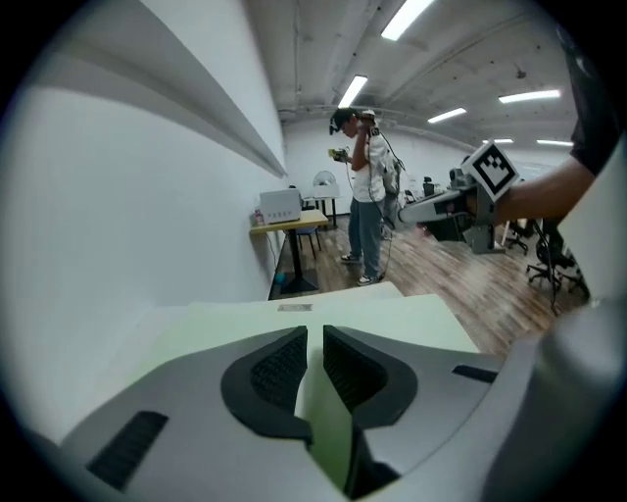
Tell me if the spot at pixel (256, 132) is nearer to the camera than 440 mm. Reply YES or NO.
NO
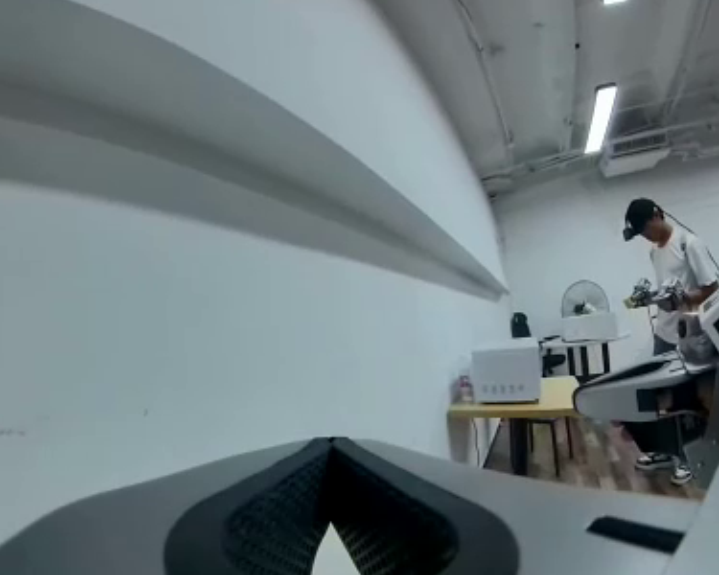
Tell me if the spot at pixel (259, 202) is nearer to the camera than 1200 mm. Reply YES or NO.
YES
